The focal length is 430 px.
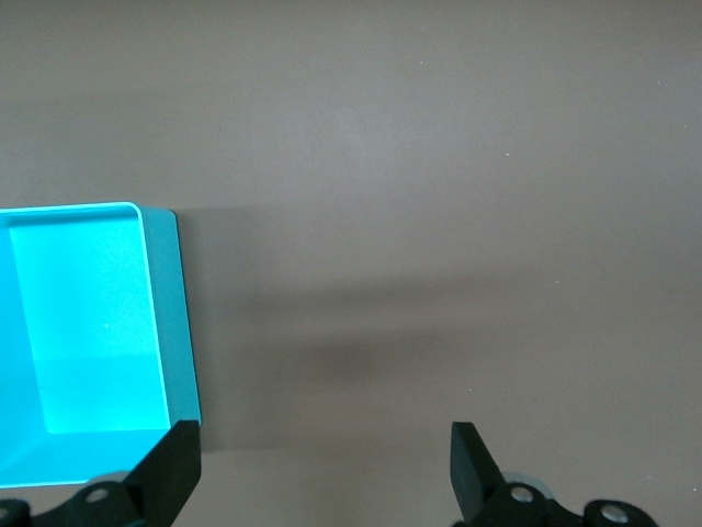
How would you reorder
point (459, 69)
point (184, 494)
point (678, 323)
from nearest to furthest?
point (184, 494) < point (459, 69) < point (678, 323)

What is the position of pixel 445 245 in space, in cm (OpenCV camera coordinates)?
(11.6, -2.9, 54.0)

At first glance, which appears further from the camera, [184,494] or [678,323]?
[678,323]

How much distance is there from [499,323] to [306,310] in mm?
253

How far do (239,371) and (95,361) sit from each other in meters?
0.199

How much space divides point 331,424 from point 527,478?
0.281m

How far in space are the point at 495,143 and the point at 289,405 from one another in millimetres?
434

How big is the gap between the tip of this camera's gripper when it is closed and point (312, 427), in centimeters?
45.3

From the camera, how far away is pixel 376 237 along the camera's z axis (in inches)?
21.30

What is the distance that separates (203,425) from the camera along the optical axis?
0.591 m

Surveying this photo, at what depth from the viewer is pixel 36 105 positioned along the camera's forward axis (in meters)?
0.527

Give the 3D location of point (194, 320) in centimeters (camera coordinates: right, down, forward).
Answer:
(-21.3, 6.9, 56.6)

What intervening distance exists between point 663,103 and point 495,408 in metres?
0.432

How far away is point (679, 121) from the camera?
1.664 ft

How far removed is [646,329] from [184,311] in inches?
23.73

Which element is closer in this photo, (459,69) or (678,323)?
(459,69)

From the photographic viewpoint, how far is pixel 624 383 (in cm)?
56.2

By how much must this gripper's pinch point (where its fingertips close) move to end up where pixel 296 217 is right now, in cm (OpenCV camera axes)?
(-6.3, -12.6, 37.6)

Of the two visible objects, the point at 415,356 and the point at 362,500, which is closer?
the point at 415,356

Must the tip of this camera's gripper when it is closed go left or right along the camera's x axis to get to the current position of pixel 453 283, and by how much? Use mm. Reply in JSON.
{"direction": "right", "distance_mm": 138}

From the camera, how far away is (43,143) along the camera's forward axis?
21.06 inches

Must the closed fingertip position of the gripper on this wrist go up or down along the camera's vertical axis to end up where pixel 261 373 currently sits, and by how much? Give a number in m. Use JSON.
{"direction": "down", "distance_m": 0.081}

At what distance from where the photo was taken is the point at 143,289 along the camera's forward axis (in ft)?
1.842

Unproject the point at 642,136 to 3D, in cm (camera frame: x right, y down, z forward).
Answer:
(34.9, -16.0, 51.1)

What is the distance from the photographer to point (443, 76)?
507 millimetres

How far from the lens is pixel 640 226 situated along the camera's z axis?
52.9 centimetres

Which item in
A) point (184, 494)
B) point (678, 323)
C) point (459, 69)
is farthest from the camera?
point (678, 323)
